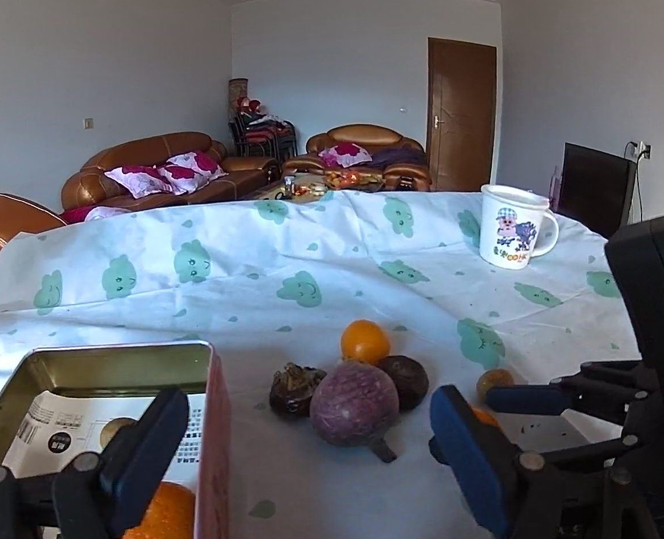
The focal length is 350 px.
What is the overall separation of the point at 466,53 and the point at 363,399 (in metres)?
4.677

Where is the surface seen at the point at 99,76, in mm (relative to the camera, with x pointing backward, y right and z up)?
(-2148, -1906, 1691)

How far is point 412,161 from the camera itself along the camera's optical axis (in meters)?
3.533

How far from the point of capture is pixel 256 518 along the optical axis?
14.0cm

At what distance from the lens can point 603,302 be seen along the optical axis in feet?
1.097

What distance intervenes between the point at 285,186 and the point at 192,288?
1.792 metres

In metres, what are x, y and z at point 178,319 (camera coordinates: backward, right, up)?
(-0.302, -0.143, -0.045)

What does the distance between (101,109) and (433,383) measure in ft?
10.528

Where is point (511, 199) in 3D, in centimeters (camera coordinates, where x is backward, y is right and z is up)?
(-38.9, 22.3, 8.9)

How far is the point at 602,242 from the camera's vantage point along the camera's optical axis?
0.394m

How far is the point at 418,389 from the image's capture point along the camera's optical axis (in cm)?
21.2

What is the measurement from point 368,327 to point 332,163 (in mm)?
3426

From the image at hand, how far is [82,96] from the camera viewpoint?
202.7cm

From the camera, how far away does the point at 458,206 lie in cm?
52.3

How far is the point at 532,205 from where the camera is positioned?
1.256 feet

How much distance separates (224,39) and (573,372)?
5.062 metres

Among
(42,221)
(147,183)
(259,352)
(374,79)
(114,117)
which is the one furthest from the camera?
(374,79)

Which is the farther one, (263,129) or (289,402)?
(263,129)

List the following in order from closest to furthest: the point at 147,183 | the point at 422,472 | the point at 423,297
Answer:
1. the point at 422,472
2. the point at 423,297
3. the point at 147,183

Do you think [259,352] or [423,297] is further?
[423,297]

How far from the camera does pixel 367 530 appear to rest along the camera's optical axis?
136mm

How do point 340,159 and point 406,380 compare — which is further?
point 340,159

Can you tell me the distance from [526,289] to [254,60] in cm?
480.9
